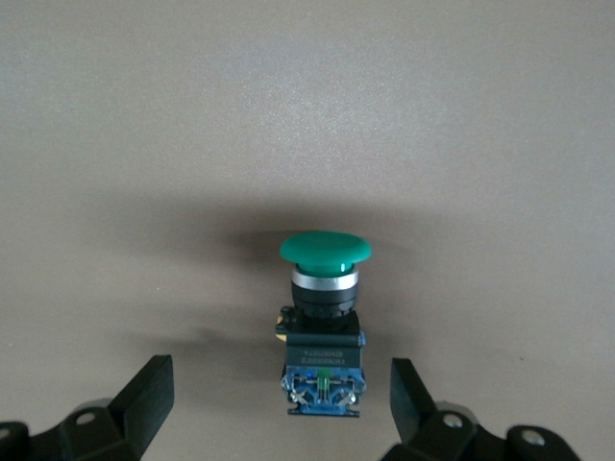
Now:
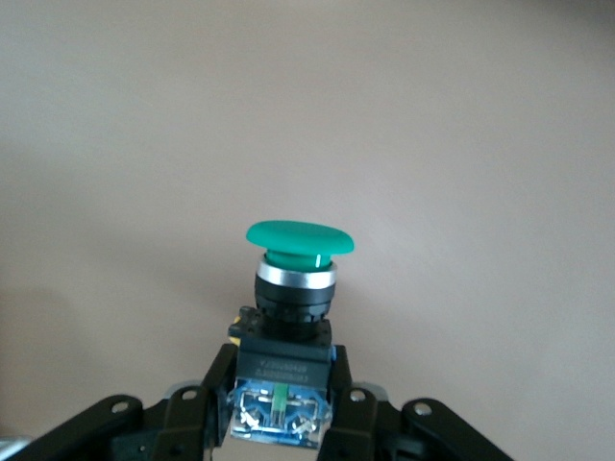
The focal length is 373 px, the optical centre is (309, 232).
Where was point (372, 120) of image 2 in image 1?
out of view
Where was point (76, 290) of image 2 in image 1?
out of view
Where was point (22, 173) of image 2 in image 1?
out of view
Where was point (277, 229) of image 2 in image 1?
moved
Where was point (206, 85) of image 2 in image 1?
out of view
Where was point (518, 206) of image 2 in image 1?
out of view
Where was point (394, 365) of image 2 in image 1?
[221, 175]
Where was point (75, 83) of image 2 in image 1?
out of view
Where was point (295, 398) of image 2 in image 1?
moved
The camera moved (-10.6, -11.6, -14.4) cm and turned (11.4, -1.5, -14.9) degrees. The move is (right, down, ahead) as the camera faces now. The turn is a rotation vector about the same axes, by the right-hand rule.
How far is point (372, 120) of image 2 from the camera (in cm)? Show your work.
In image 1: out of view, so can't triangulate
Depth by eye ≈ 33.1 cm
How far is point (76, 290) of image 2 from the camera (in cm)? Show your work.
In image 1: out of view, so can't triangulate
Depth by eye ≈ 34.0 cm
